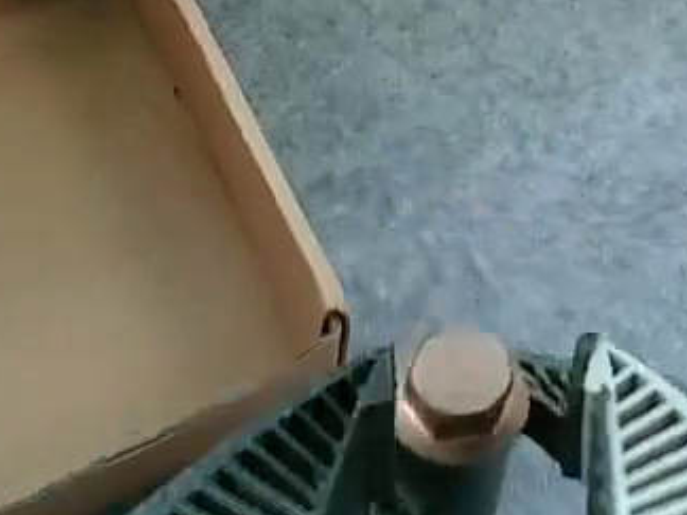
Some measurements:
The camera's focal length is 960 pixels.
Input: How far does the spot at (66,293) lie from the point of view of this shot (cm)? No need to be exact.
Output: 28
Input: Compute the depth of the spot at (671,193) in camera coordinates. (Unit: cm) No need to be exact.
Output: 32
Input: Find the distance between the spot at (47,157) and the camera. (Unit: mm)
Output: 295
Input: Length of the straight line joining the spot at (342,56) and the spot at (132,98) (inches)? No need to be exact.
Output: 3
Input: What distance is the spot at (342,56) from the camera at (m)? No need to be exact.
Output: 0.32
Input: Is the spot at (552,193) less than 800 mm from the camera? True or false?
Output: True
